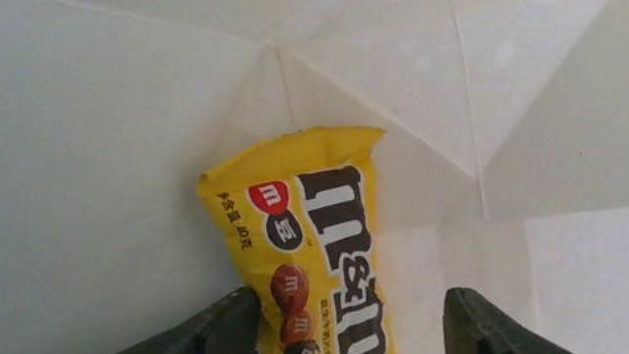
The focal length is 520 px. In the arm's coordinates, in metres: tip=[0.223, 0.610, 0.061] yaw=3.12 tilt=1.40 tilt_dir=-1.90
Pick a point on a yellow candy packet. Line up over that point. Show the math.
Yellow candy packet: pixel (321, 352)
Spot straight below the gripper: (319, 299)
Error right in the image ≈ 0.004 m
Error up in the image ≈ -0.015 m
Image right, in the arm's axes = (cos(yaw), sin(yaw)) = (cos(3.12), sin(3.12)) = (-1.000, 0.022)
Image up, in the arm's axes = (-sin(yaw), cos(yaw)) = (-0.022, -1.000)
Move = error right * image right + error up * image up = 0.004 * (-1.000, 0.022) + (-0.015) * (-0.022, -1.000) = (-0.004, 0.015) m
Target = tip + move = (0.223, 0.610) + (-0.004, 0.015) = (0.219, 0.625) m
Distance to move = sqrt((-0.004)^2 + 0.015^2) = 0.016 m
Lined up to begin with (within 0.02 m)? 0.016 < 0.02, so yes
